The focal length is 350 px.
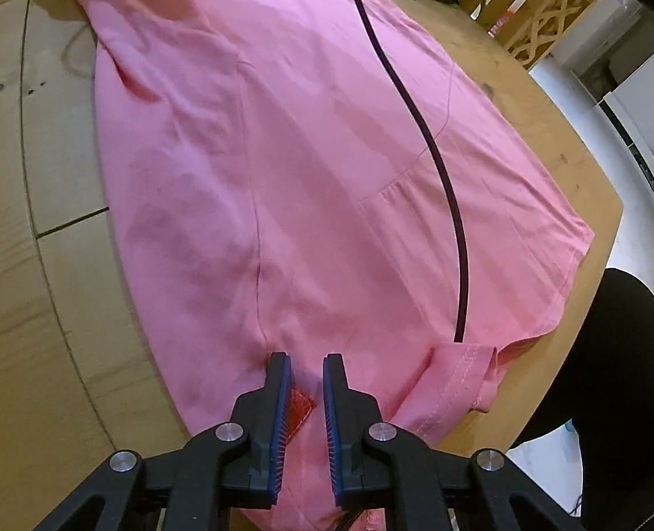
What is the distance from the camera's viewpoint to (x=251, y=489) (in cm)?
6.1

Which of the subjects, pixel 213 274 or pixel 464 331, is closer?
pixel 213 274

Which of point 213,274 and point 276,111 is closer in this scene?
point 213,274

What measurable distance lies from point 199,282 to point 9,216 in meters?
0.122

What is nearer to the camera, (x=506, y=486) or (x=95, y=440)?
(x=506, y=486)

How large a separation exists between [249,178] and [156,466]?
152 mm

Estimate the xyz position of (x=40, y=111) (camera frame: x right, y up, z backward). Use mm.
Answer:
(-189, 105, -157)

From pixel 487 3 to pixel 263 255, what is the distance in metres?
0.689

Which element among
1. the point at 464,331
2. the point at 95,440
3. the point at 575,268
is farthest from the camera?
the point at 575,268

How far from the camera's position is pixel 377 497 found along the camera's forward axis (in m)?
0.063

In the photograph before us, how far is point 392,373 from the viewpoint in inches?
6.72

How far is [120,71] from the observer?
0.610 ft

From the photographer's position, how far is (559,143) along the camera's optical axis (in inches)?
16.47

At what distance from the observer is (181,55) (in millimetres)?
203

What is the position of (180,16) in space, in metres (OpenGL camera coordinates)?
(-0.116, 0.205, -0.214)

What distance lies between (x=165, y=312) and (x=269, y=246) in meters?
0.059

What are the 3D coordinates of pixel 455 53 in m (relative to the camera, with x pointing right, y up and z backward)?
(0.182, 0.293, -0.396)

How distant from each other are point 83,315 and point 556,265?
1.133ft

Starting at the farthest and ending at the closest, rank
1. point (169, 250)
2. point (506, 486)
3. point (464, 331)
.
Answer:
point (464, 331), point (169, 250), point (506, 486)

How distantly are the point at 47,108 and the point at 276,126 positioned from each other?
0.161 meters

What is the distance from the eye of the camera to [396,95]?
0.273m

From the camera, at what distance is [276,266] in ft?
0.544

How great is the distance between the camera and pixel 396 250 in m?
0.203
